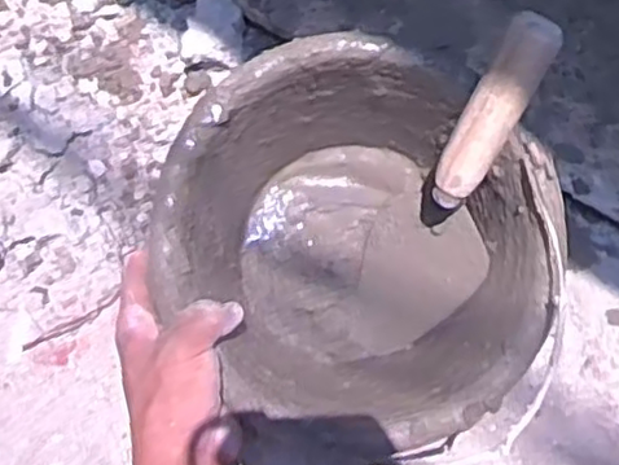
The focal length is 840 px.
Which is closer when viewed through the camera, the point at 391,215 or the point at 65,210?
the point at 391,215

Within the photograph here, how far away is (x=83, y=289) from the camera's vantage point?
2.298ft

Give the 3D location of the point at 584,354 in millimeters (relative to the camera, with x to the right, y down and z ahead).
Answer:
(216, 96, 644)

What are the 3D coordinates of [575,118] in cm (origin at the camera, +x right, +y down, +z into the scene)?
(21.5, -9.2, 65.4)

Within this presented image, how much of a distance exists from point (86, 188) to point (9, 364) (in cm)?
14.8

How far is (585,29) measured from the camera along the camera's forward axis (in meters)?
0.656

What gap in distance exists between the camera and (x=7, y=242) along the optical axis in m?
0.689

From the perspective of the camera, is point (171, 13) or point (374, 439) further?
point (171, 13)

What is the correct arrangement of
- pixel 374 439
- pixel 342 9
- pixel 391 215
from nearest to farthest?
pixel 374 439 < pixel 391 215 < pixel 342 9

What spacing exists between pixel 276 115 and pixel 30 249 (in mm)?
252

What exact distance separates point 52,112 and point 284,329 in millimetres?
272

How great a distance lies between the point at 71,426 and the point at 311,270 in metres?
0.222

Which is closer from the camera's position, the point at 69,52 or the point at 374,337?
the point at 374,337

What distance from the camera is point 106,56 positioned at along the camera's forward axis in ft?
2.396

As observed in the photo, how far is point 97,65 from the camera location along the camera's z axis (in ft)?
2.391

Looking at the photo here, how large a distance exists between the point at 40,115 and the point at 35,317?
6.50 inches

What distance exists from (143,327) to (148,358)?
0.023m

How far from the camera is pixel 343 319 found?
2.031 ft

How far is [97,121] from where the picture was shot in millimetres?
718

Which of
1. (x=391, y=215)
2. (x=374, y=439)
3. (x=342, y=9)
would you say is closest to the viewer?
(x=374, y=439)

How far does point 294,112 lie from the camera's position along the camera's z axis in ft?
1.881

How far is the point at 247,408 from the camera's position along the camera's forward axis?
49.2 cm

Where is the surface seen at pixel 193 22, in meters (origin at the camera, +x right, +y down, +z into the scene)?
(-0.094, -0.172, 0.687)
